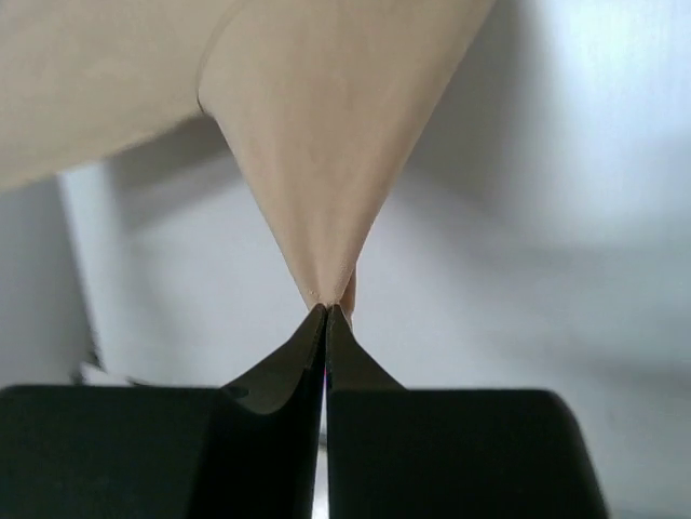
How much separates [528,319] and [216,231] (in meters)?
0.309

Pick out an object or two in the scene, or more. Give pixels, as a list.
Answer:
- tan shirt [324, 141]

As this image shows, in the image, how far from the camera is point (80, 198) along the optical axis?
631 millimetres

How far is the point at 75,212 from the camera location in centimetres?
65.6

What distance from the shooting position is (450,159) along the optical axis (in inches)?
10.52

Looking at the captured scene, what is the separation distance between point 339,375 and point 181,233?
1.430 ft

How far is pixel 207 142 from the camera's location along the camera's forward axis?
1.353 feet

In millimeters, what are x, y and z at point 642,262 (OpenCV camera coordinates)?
(154, -2, 217)

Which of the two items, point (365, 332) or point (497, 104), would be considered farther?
point (365, 332)

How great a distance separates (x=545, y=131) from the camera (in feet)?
0.760

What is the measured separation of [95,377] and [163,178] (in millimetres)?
466

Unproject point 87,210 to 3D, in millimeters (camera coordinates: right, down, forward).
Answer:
(-383, -83, 623)

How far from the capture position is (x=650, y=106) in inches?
7.94

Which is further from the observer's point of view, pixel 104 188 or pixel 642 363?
pixel 104 188

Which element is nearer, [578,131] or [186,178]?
[578,131]

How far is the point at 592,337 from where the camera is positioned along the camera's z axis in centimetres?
24.0

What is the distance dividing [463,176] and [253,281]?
23.6cm

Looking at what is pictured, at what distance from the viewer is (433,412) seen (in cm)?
3.2
